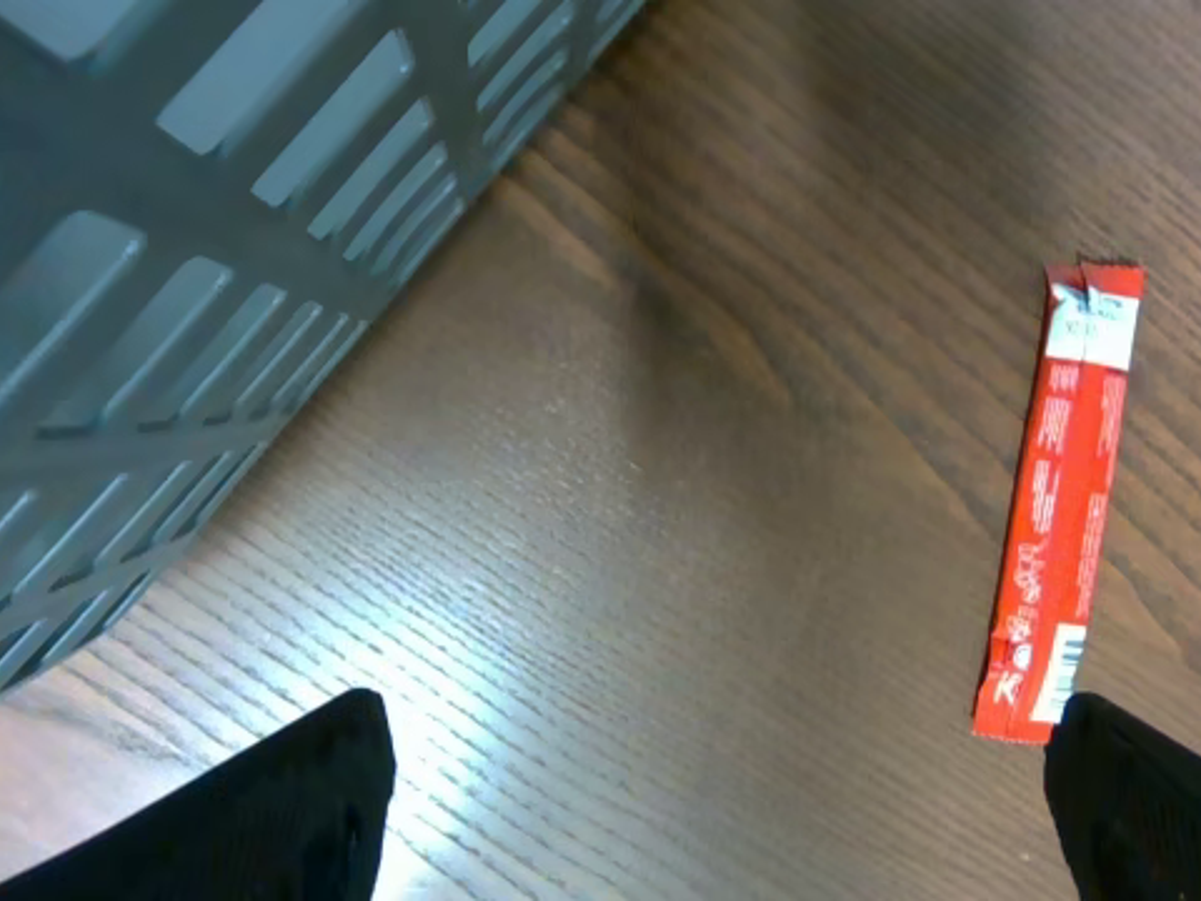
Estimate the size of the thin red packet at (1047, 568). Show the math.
Real size ~ 15.8 cm
Edge pixels: (1019, 742), (1098, 263)
Size in pixels = sqrt((1098 - 1019)**2 + (742 - 263)**2) = 485 px
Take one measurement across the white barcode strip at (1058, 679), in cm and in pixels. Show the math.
Real size ~ 3.2 cm
Edge pixels: (1047, 718), (1074, 624)
Size in pixels = sqrt((1074 - 1047)**2 + (718 - 624)**2) = 98 px
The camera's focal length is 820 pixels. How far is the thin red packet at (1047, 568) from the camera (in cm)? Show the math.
Depth = focal length * real size / size in pixels = 820 * 15.8 / 485 = 26.7 cm
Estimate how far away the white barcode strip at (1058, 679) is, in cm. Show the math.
Depth = focal length * real size / size in pixels = 820 * 3.2 / 98 = 26.8 cm
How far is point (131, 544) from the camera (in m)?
0.170
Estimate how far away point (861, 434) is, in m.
0.259
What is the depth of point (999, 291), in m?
0.265
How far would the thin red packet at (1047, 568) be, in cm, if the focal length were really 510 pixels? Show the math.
Depth = focal length * real size / size in pixels = 510 * 15.8 / 485 = 16.6 cm
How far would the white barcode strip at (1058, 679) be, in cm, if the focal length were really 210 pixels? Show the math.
Depth = focal length * real size / size in pixels = 210 * 3.2 / 98 = 6.9 cm
